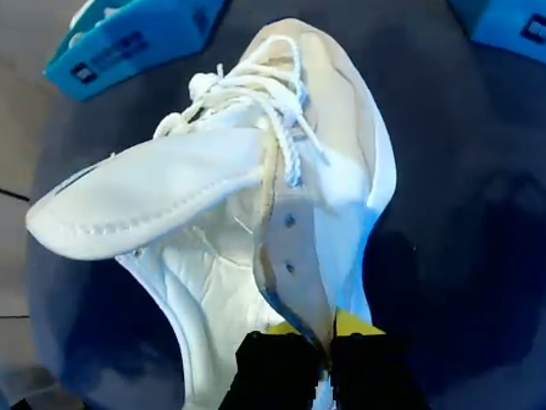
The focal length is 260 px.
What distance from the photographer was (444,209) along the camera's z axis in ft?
0.69

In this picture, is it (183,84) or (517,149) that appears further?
(183,84)

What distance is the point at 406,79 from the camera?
25.0 centimetres

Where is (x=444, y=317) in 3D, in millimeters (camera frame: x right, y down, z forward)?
(161, 111, 190)

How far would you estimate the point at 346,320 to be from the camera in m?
0.10

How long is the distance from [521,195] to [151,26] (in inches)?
21.14

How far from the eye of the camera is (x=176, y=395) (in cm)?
25.3

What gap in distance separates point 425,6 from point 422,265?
15.83 inches

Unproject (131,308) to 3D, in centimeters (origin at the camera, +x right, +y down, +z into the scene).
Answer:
(-20.2, 13.4, 29.3)

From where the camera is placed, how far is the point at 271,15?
0.33 m

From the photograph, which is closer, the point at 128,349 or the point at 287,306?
the point at 287,306

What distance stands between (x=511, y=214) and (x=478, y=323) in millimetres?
126

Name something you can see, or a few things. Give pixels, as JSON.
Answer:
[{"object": "shoe", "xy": [271, 194]}]

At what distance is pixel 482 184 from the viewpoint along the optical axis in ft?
0.67

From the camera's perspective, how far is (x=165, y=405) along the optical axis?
10.03 inches

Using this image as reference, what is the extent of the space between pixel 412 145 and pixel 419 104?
57mm

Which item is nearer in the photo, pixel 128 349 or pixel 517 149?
pixel 517 149

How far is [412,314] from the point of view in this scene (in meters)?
0.20
